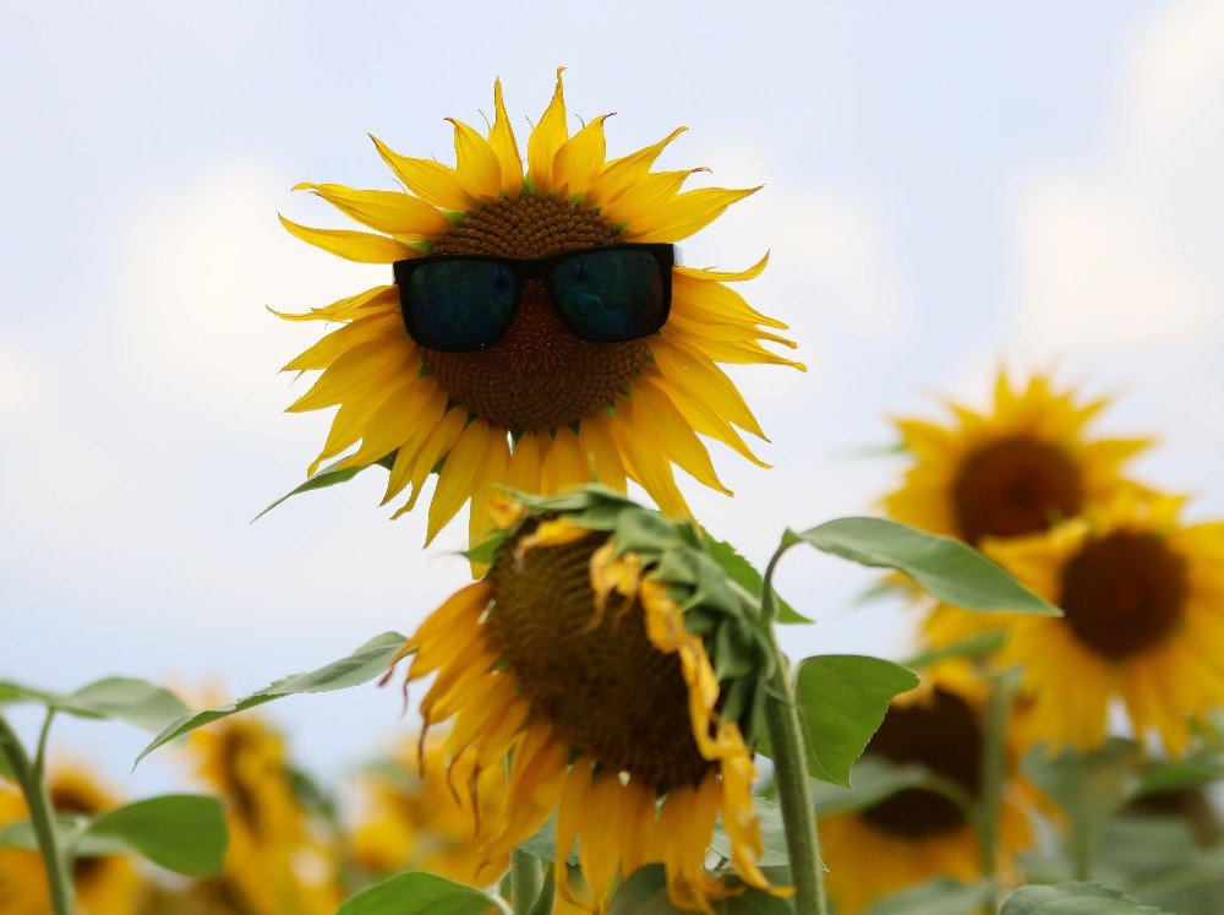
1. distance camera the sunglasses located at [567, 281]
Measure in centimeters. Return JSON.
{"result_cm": 119.7}
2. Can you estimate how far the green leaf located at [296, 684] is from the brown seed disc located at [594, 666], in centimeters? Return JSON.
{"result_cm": 14.4}
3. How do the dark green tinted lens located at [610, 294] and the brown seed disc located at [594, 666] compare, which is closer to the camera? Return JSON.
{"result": "brown seed disc"}
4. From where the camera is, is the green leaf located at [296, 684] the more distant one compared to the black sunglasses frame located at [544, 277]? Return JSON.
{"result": false}
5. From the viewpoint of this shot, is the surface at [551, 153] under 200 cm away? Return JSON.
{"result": true}
